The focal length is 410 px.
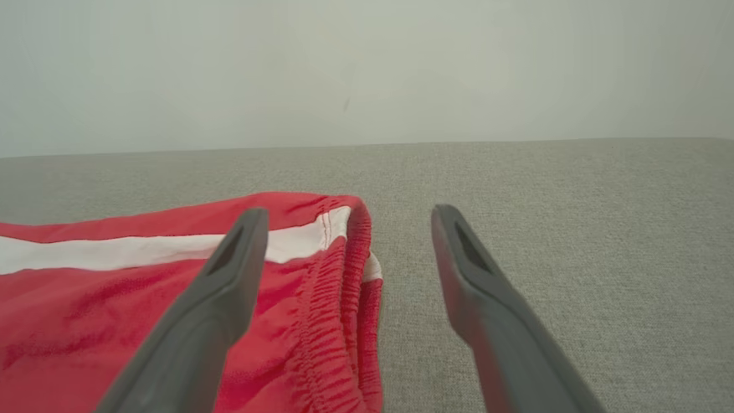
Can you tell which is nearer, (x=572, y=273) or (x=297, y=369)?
(x=297, y=369)

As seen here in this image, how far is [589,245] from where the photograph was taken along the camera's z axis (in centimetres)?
26.5

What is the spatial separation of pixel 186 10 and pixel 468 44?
0.393 m

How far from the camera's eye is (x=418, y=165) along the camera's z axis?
1.269 ft

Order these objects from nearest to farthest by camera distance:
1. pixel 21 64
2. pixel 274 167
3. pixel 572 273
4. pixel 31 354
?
1. pixel 31 354
2. pixel 572 273
3. pixel 274 167
4. pixel 21 64

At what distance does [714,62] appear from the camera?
0.506m

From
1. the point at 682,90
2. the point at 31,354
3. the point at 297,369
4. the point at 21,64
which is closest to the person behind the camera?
the point at 297,369

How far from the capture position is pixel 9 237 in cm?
28.5

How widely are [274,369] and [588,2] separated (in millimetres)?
556

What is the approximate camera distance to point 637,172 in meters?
0.346

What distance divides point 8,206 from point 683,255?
54.4cm

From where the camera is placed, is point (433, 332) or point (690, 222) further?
point (690, 222)

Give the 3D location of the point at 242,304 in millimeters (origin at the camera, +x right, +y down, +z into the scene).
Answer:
(-26, 21, 87)

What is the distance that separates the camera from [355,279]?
189mm

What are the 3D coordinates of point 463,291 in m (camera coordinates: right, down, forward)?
(0.020, 0.017, 0.084)

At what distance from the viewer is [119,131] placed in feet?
2.217

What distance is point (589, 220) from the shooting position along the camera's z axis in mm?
288

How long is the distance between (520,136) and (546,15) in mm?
159

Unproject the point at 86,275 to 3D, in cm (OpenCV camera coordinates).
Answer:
(-16.3, 4.0, 23.5)

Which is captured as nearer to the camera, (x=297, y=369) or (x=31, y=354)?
(x=297, y=369)

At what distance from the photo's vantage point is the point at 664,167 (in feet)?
1.159

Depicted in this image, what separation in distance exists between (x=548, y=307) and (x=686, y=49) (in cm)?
48.4

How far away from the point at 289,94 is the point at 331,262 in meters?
0.482
